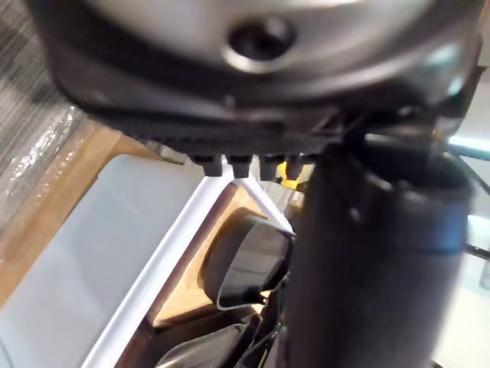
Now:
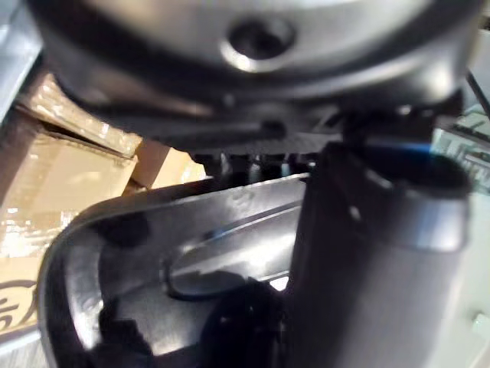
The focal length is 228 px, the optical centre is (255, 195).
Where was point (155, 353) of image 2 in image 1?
out of view
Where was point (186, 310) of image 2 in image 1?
out of view
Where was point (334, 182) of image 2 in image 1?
on the gripper
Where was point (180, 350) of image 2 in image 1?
out of view
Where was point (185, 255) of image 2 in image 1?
out of view
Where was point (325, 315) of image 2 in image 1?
on the gripper
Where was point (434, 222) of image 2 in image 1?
moved
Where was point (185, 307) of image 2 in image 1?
out of view
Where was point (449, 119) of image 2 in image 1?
on the gripper
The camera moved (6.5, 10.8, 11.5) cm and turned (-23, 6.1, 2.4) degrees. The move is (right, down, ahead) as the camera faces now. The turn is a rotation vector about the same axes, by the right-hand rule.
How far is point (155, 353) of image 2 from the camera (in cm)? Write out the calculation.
In image 1: out of view, so can't triangulate
Depth ≈ 11.2 cm
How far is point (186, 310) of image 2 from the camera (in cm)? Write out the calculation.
In image 1: out of view, so can't triangulate
Depth ≈ 12.1 cm
